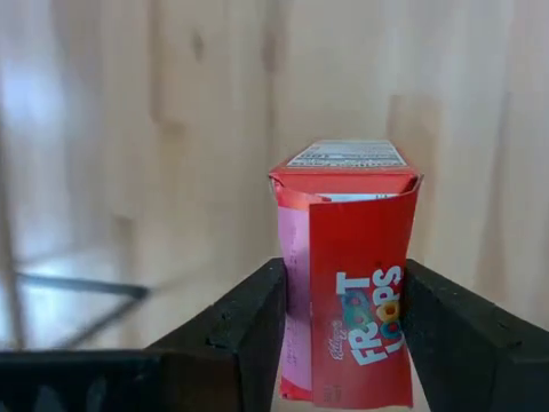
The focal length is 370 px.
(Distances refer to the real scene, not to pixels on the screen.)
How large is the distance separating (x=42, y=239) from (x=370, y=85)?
1.230ft

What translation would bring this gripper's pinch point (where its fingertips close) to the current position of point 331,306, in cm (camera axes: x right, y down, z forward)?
(-0.5, 0.6, -1.1)

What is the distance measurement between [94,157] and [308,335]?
350mm

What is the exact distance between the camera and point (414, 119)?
0.973 ft

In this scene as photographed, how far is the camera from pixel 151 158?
1.207 ft

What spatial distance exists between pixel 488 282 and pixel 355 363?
0.262 meters

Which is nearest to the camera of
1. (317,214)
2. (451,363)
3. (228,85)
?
(451,363)

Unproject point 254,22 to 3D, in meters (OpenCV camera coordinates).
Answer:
(-0.016, -0.156, 0.318)

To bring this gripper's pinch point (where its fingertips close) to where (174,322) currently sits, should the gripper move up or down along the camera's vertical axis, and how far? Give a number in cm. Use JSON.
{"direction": "down", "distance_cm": 10.1}

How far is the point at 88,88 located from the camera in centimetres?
37.2

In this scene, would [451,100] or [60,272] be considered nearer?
[451,100]

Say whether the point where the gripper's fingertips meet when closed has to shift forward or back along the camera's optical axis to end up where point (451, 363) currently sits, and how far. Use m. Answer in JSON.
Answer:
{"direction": "back", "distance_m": 0.039}

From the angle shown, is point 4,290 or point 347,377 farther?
point 4,290

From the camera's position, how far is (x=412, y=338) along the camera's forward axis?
88 mm

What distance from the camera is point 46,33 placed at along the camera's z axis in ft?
1.225

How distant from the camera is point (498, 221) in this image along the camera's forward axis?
0.292m

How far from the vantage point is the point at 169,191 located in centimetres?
36.9

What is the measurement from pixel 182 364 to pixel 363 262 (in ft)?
0.205

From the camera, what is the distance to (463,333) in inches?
2.53

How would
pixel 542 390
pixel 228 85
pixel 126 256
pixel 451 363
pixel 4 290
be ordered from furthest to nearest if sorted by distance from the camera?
pixel 4 290
pixel 126 256
pixel 228 85
pixel 451 363
pixel 542 390

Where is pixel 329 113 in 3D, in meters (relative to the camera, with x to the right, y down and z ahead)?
(0.048, -0.079, 0.315)

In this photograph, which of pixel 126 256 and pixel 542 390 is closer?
pixel 542 390

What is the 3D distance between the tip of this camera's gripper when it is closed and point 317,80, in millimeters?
241

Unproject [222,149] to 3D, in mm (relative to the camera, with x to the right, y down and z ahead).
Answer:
(-47, -52, 347)

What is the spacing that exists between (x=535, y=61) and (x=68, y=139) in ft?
1.397

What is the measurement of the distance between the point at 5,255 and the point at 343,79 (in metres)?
0.415

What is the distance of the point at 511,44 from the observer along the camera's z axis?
267mm
